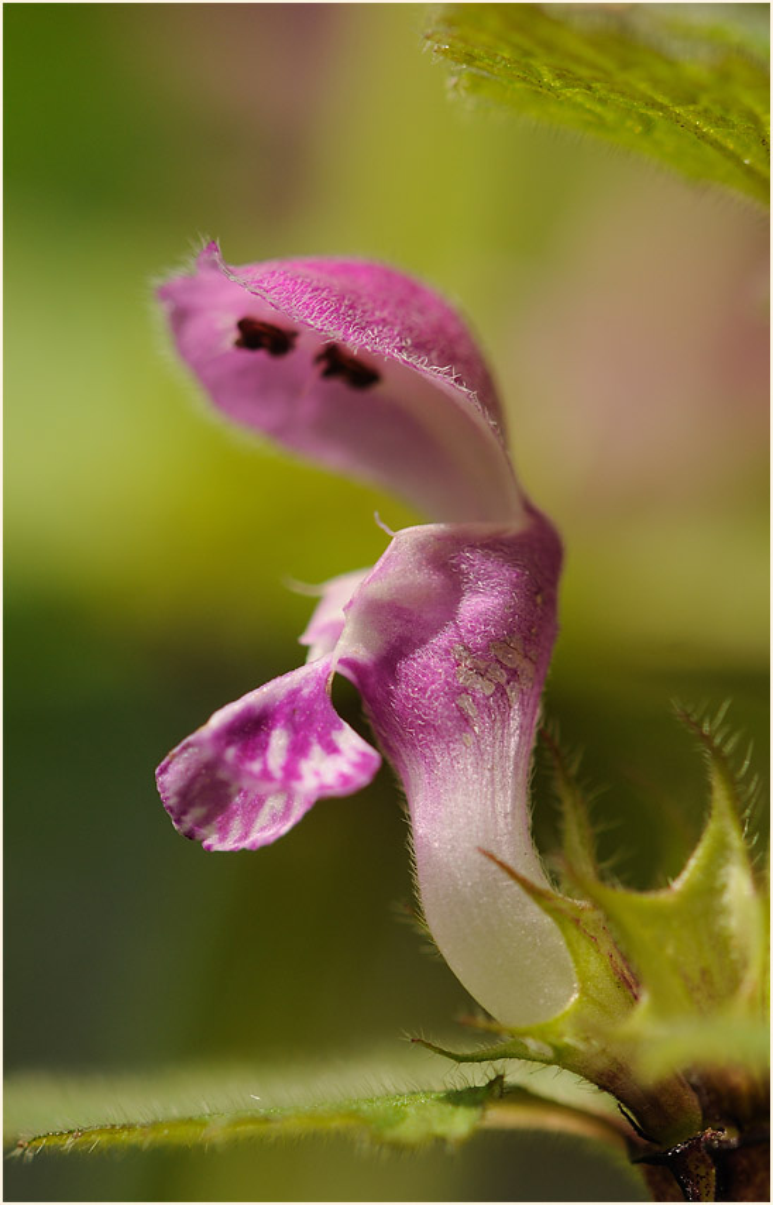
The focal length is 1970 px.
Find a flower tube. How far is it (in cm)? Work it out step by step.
Pixel: (401, 611)
Edge pixels: (316, 261), (502, 1023)
Apparent size = √((502 - 316)² + (1023 - 261)²) = 784 px
Actual size ≈ 2.2 cm
Depth = focal length · actual size / apparent size = 1970 · 2.2 / 784 = 5.5 cm
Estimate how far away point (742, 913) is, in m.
0.051
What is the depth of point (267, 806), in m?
0.053
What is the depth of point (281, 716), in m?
0.053
